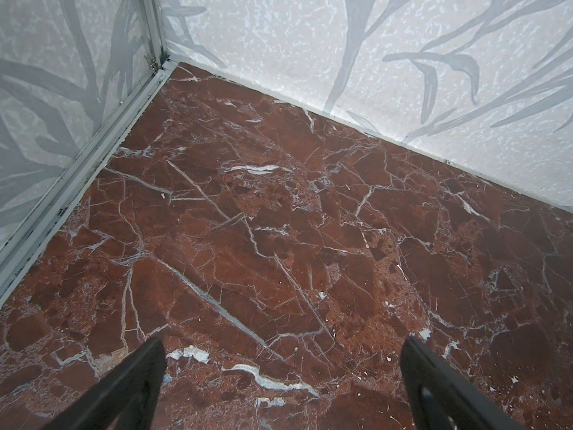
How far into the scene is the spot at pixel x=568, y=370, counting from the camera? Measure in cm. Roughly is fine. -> That's 42 centimetres.
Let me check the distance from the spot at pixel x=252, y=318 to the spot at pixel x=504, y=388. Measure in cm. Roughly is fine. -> ~40 centimetres
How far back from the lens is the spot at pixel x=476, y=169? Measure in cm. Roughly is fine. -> It's about 59 centimetres away.
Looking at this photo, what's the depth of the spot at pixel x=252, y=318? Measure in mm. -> Maybe 327 millimetres.
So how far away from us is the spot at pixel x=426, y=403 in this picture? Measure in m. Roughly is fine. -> The camera is 0.08 metres from the spot at pixel x=426, y=403.
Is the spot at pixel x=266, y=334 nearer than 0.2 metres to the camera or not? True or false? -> False
